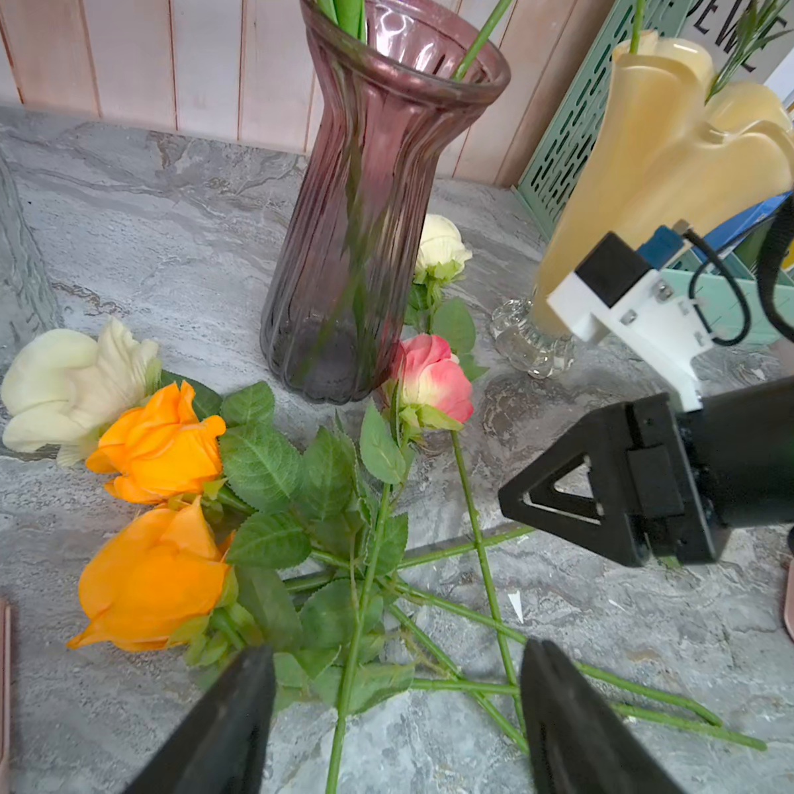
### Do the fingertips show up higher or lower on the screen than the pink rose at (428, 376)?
lower

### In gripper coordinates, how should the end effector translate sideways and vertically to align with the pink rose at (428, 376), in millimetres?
right 22 millimetres, then down 34 millimetres

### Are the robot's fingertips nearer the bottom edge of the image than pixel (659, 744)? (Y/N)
N

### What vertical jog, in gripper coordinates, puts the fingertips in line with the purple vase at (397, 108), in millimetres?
up 108 millimetres

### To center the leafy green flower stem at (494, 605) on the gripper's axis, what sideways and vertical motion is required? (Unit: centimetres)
right 6.4 centimetres, then down 15.1 centimetres

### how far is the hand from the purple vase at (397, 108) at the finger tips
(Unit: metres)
0.190 metres

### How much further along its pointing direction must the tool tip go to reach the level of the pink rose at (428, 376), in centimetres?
22.0 centimetres

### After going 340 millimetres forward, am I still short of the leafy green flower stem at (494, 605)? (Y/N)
N

